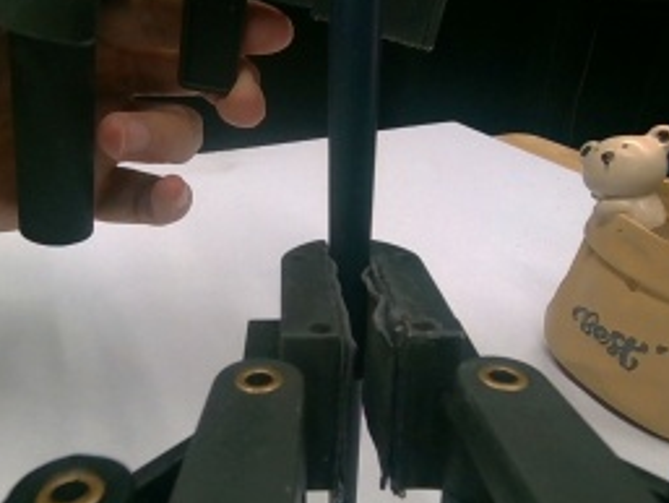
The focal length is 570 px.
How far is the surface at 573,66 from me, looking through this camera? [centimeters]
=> 139.9
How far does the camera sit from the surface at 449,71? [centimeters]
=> 126.0
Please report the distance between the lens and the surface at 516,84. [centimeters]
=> 139.7
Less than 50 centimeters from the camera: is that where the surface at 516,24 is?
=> Nope
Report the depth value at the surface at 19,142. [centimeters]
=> 15.6
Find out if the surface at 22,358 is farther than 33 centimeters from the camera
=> Nope
